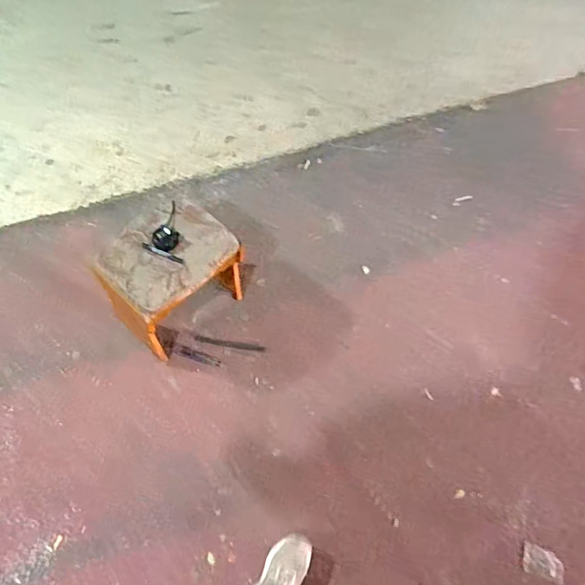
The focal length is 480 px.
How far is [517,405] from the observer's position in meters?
1.78

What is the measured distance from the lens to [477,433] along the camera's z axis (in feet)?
5.53

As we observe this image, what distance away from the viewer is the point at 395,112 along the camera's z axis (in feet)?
8.05

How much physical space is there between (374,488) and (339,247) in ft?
3.02

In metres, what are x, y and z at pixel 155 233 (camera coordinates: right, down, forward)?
(-0.407, -0.172, 1.407)

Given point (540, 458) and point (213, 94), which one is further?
point (213, 94)

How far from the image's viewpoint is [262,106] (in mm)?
2433

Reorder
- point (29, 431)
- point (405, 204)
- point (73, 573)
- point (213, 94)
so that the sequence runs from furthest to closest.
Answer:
point (213, 94) > point (405, 204) > point (29, 431) > point (73, 573)

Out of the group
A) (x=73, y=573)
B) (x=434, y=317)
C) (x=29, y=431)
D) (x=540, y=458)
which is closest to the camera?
(x=73, y=573)

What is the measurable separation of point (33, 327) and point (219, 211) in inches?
33.90

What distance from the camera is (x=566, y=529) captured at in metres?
1.53

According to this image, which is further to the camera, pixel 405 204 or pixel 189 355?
pixel 405 204

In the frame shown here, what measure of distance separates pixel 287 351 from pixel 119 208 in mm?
930

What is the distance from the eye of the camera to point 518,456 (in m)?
1.67

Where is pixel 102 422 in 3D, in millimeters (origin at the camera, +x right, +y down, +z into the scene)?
(-640, 436, 1522)

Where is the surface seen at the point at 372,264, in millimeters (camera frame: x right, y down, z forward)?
(299, -99, 1985)

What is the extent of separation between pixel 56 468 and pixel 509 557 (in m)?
1.38

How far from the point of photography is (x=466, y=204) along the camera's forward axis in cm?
221.9

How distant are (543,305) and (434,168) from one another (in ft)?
2.43

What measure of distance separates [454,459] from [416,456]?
0.13 meters

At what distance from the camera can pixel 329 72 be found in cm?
266.9

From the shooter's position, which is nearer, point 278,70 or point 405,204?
point 405,204

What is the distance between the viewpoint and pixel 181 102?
2380 mm
